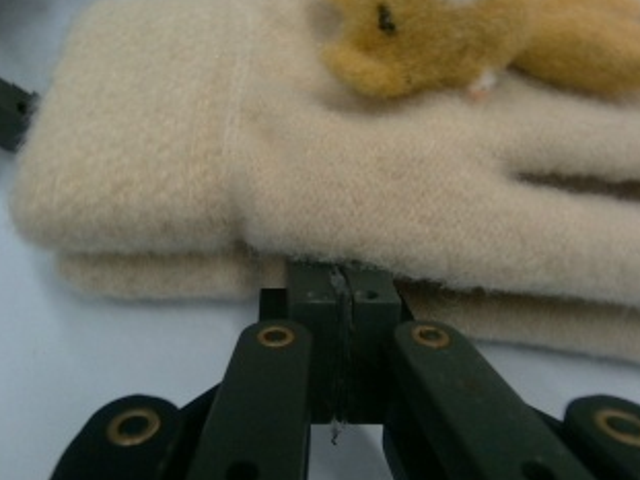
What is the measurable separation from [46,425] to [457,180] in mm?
109

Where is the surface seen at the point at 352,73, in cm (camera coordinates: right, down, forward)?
(0.7, -3.8, 10.2)

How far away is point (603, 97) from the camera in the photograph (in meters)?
0.12

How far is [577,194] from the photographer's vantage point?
0.345ft

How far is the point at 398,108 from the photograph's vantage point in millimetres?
108

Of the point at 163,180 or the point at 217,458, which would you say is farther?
the point at 163,180

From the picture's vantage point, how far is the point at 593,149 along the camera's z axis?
0.344 feet

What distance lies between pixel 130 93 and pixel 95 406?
0.07m

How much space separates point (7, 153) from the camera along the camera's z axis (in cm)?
14.1

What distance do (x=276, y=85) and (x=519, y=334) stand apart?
0.243ft

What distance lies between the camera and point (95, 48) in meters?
0.10

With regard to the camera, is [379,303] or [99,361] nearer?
[379,303]

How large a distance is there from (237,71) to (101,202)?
0.04 m

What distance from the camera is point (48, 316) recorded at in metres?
0.11

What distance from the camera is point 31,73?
161 mm

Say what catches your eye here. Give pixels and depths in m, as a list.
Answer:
- glove [365, 167]: 0.094 m

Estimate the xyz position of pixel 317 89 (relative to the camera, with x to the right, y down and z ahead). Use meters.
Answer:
(-0.001, -0.033, 0.099)

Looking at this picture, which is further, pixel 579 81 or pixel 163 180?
pixel 579 81
